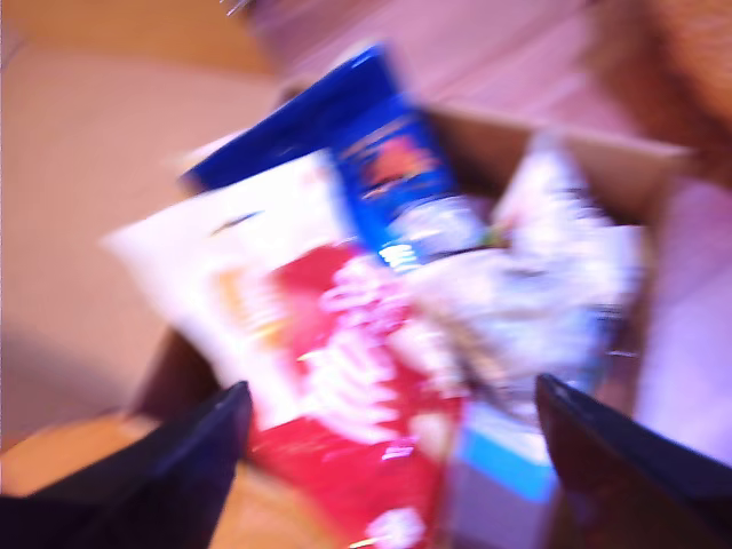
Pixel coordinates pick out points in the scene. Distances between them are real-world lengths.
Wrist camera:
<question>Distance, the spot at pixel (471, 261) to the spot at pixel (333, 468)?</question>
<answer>97 mm.</answer>
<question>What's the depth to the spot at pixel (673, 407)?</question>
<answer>253 mm.</answer>
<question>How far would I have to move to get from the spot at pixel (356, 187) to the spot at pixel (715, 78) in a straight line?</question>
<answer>184 mm.</answer>
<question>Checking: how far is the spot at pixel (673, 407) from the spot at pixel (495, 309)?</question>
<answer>117 mm.</answer>
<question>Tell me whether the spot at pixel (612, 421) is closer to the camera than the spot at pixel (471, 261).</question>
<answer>Yep.</answer>
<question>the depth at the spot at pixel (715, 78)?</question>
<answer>254 mm.</answer>
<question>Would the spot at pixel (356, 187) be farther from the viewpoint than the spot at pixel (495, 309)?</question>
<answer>Yep.</answer>
